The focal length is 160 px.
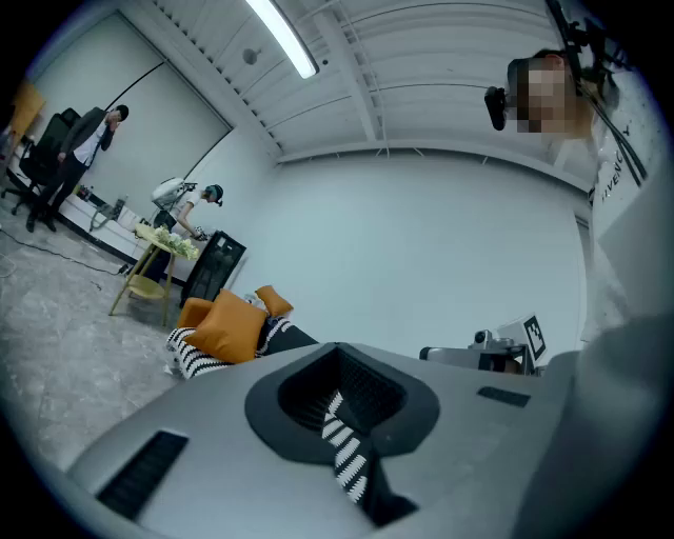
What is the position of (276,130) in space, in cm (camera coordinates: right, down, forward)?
(-98.5, -227.9, 206.1)

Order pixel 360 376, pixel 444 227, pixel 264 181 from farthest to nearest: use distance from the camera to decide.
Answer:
pixel 264 181
pixel 444 227
pixel 360 376

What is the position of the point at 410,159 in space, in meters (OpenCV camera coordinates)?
(0.789, -1.142, 1.407)

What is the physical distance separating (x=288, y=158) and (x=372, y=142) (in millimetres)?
1601

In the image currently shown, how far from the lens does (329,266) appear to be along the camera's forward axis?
1.261m

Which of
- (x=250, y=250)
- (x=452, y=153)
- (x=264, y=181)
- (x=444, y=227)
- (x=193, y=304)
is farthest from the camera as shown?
(x=264, y=181)

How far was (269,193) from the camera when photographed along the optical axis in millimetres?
2347

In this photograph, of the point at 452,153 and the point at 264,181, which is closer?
the point at 452,153

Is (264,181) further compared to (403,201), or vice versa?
(264,181)

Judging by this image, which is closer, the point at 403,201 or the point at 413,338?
the point at 413,338

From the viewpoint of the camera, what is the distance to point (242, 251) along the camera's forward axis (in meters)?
1.708

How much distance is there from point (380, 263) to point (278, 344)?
91.7 cm

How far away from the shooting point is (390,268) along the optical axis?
1.051 m

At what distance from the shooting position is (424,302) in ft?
2.864

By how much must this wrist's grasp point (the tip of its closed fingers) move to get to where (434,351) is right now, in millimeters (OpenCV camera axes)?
(98, 37, 32)

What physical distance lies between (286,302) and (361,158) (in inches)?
73.03

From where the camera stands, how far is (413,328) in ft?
2.755

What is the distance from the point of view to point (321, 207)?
1.610 meters

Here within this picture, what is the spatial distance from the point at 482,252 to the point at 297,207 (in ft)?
5.985

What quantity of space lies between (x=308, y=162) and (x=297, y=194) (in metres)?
0.792

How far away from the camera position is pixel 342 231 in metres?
1.360

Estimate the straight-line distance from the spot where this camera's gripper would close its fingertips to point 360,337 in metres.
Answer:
0.932

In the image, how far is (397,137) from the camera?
1.417 meters

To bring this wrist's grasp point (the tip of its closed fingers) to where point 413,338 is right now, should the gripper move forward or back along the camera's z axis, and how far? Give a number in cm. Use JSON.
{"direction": "forward", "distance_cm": 70.7}

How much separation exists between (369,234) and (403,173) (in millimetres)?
785

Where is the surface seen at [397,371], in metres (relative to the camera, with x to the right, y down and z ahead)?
(0.031, 0.052, 0.068)

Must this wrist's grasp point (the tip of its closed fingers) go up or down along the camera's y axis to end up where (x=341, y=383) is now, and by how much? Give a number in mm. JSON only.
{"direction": "down", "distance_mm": 28}
